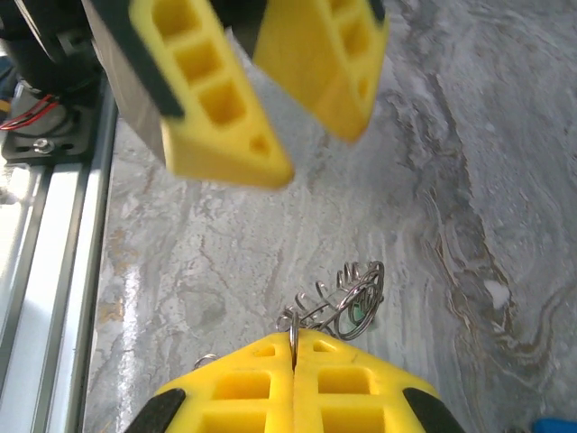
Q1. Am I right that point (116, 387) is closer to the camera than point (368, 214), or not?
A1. Yes

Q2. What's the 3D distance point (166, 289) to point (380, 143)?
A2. 22.6 cm

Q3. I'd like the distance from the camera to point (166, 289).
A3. 25.0 cm

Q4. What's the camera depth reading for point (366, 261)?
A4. 27.1 cm

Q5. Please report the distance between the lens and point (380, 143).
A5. 33.2 cm

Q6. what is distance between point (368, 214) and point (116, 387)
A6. 21.7 cm

